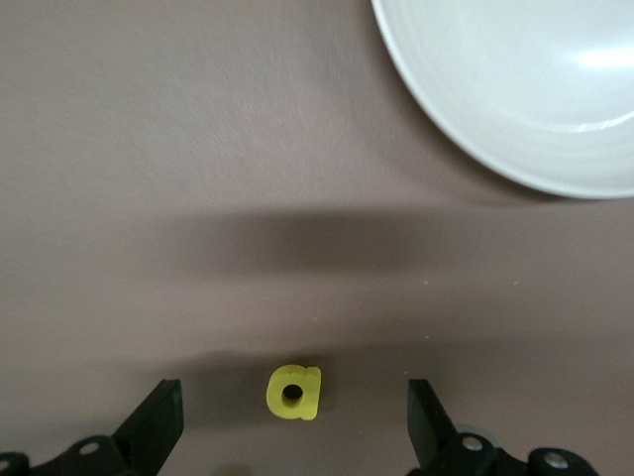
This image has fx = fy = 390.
How far does the camera sit from the surface at (64, 444), in metres?
0.193 metres
Depth of the surface at (401, 456) from the viewer, in metres?
0.202 metres
Where along the depth axis is the surface at (593, 80), counting from the camera, in metres?
0.169 metres
What's the depth of the surface at (364, 91) in this frame, in metres?
0.172 metres
How far away from the viewer does the surface at (492, 352) sit, in metres?
0.195 metres
Estimate the distance between the camera and the surface at (224, 275). Use metres.
0.182 metres
What's the depth to the surface at (85, 431), in metres?
0.192 metres
